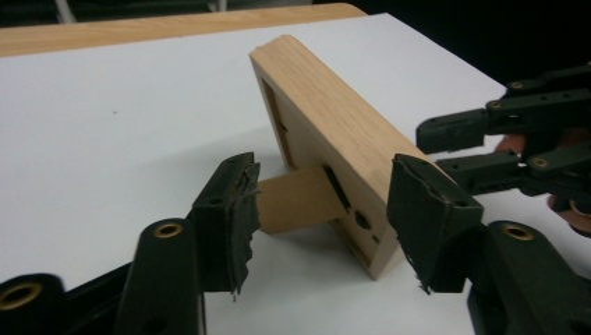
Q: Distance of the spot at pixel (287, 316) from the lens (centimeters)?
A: roughly 18.5 centimeters
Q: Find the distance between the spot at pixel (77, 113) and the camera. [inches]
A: roughly 10.1 inches
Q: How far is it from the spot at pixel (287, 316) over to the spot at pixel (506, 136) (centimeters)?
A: roughly 18.1 centimeters
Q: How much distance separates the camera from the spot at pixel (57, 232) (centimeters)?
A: roughly 19.0 centimeters
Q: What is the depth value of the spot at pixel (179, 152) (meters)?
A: roughly 0.252 meters
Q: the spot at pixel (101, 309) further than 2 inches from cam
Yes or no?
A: yes
